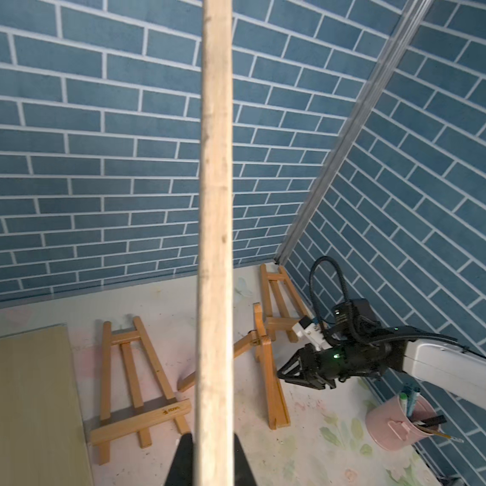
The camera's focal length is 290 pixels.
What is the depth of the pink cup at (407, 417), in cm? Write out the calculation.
Real size ≈ 15.3 cm
Edge pixels: (370, 434), (432, 407)
Apparent size = √((432 − 370)² + (434 − 407)²) = 68 px
Distance from the camera = focal length × real size ÷ apparent size = 290 × 15.3 ÷ 68 = 65.2 cm
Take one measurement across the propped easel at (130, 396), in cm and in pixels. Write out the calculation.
Real size ≈ 25.8 cm
Edge pixels: (103, 325), (149, 446)
Apparent size = √((149 − 103)² + (446 − 325)²) = 129 px
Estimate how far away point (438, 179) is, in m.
0.65
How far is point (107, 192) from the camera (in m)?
0.62
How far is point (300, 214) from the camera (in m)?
0.97
